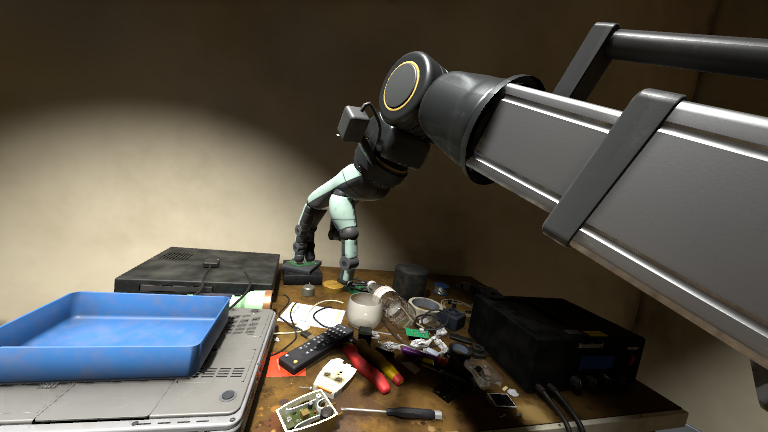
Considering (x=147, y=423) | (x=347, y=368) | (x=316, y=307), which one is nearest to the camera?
(x=147, y=423)

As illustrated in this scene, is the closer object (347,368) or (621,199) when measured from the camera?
(621,199)

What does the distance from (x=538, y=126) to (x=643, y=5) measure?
1.805 m

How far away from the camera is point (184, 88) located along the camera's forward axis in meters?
0.859

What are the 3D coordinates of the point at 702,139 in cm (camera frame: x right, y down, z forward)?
(12.6, -3.0, 10.9)

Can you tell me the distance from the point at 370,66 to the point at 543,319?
0.945 m

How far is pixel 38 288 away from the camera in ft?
2.738

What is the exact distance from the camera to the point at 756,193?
98mm

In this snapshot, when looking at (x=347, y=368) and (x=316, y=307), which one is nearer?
(x=347, y=368)

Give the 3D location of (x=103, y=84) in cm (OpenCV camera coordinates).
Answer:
(-82.3, -38.6, 80.7)

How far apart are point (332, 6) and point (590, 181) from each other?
1095 millimetres

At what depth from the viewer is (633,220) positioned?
4.83 inches

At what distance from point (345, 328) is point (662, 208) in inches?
21.20

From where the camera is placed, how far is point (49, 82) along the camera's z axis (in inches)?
30.55

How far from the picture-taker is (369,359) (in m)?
0.501

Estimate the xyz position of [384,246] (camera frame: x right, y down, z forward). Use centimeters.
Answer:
(0.2, 12.2, 110.3)

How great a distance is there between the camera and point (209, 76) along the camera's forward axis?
2.859 ft

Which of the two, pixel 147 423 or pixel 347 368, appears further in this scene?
pixel 347 368

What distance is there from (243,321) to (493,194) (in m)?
1.053

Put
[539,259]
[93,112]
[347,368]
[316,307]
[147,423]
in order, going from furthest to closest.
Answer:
1. [539,259]
2. [93,112]
3. [316,307]
4. [347,368]
5. [147,423]

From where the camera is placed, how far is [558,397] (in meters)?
0.465

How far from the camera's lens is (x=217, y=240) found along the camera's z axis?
3.094 feet

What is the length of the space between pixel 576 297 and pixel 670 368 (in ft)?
1.872
